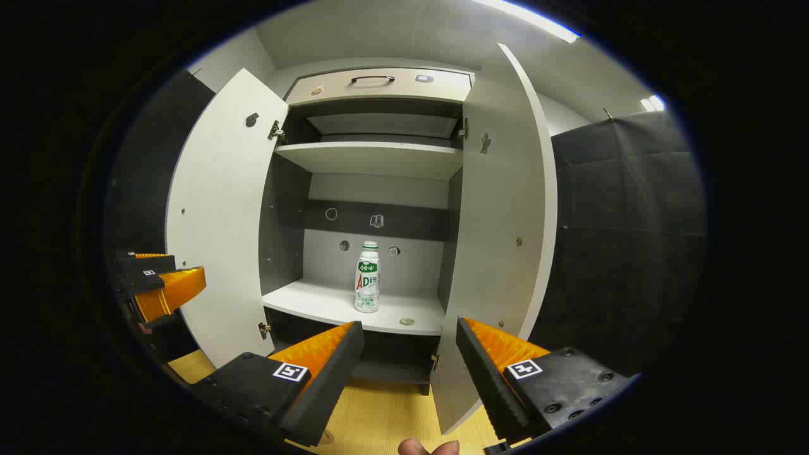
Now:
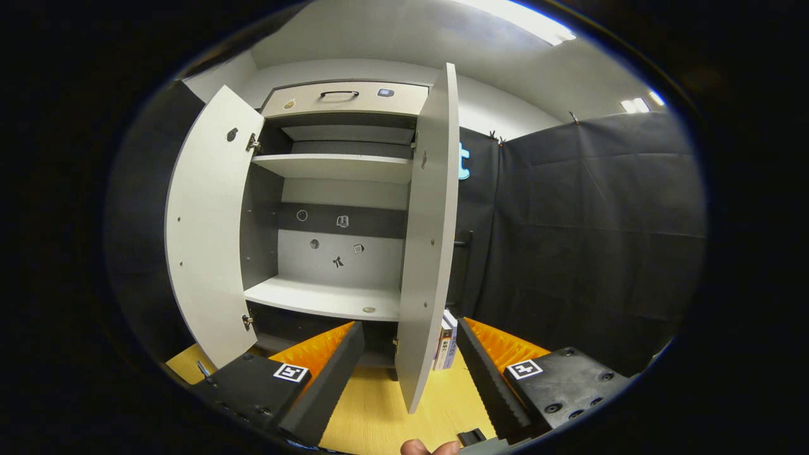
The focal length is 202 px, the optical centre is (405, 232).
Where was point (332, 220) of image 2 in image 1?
[365, 220]
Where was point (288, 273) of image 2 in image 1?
[314, 278]
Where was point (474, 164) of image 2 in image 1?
hidden
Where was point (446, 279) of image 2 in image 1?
[539, 293]
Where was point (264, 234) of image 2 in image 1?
[288, 233]
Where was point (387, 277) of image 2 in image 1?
[426, 285]
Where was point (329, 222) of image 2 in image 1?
[361, 221]
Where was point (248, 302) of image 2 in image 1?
[266, 309]
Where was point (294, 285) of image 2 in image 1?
[320, 292]
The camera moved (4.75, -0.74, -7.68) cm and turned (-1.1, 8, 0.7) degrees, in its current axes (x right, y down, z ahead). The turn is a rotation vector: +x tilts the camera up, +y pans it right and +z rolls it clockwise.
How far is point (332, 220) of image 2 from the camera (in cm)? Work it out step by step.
Same point in image 1: (365, 220)
Lens distortion: small
With the camera's turn undone = (365, 220) rotated by (1.1, -8, -0.7) degrees = (334, 216)
Parallax in y = 216 - 220 = -4 px, too small to triangulate
Depth ~ 75.6 cm
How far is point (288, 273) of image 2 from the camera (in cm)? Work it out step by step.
Same point in image 1: (314, 278)
Lens distortion: too large to triangulate
Depth ~ 73.0 cm
